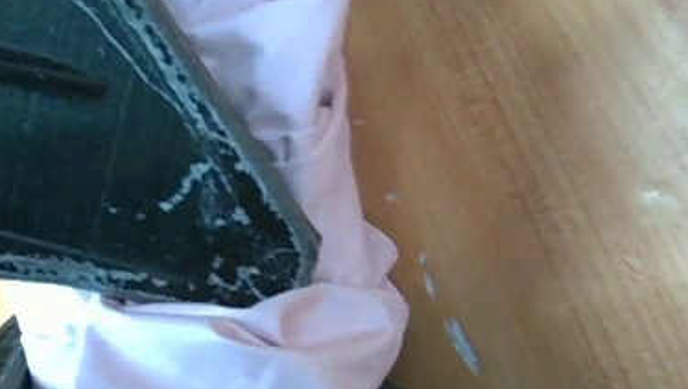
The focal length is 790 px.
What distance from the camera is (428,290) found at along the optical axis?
0.438 feet

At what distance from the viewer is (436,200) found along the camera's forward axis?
5.20 inches

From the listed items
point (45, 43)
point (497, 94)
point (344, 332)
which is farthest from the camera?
point (497, 94)

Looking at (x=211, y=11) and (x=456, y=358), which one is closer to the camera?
(x=211, y=11)

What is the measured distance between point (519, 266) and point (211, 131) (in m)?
0.06

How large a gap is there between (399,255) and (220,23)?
53 millimetres

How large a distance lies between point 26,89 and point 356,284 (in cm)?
5.2

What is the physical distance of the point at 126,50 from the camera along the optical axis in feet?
0.27

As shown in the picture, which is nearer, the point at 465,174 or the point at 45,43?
the point at 45,43

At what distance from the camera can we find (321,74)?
0.10 meters

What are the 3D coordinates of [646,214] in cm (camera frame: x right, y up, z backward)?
(3.7, -0.3, -11.1)

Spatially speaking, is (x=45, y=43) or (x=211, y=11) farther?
(x=211, y=11)

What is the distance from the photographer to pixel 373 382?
4.00 inches

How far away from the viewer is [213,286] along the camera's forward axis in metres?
0.09

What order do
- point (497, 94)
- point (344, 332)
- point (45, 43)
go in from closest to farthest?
point (45, 43) → point (344, 332) → point (497, 94)

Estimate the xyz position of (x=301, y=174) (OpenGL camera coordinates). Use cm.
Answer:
(-0.6, 0.3, -10.5)

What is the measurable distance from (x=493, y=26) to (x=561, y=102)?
1.6cm

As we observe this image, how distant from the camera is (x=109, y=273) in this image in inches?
3.54

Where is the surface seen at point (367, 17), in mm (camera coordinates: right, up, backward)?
(3, 30, -140)

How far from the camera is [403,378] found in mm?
137

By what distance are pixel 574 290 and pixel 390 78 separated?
1.77 inches

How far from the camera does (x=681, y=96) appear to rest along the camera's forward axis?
108 mm
